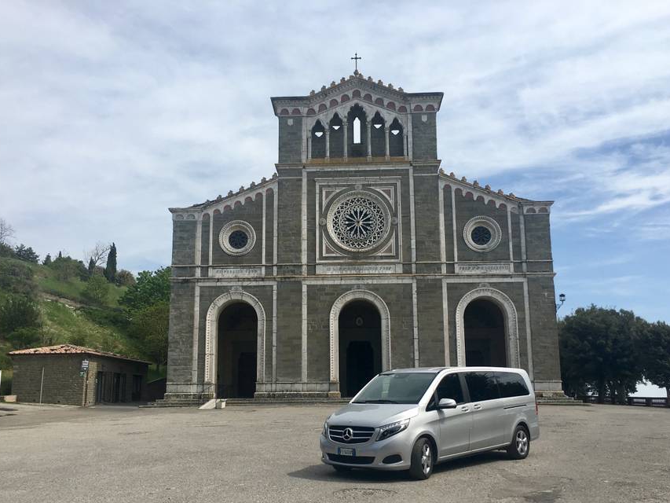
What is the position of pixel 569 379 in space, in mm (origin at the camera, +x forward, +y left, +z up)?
(53938, -19007, -10363)

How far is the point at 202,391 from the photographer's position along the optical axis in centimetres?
3732

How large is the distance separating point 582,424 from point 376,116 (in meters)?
24.4

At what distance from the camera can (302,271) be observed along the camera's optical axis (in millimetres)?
38699

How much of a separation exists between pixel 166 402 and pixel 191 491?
27834 mm

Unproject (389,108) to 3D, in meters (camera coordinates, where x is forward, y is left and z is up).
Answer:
(41.17, -3.37, 8.92)

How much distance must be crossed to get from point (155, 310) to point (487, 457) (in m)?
51.7

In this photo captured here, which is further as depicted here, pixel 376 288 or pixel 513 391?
pixel 376 288

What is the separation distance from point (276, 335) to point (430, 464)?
2710 centimetres

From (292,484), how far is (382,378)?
3249 millimetres

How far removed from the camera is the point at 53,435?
19.7m

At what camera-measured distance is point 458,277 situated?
126 ft

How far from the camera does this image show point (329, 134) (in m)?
41.2

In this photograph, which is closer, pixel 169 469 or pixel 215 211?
pixel 169 469

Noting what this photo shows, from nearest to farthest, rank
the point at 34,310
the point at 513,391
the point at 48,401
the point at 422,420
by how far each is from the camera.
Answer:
1. the point at 422,420
2. the point at 513,391
3. the point at 48,401
4. the point at 34,310

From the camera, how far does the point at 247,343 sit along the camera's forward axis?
141 feet

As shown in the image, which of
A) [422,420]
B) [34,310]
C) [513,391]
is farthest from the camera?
[34,310]

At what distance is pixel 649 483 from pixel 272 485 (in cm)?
611

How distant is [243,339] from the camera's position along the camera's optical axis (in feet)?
141

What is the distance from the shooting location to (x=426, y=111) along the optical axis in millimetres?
40941

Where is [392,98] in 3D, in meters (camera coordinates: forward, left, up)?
(41.20, -3.57, 9.51)

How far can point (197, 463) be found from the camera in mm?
13142
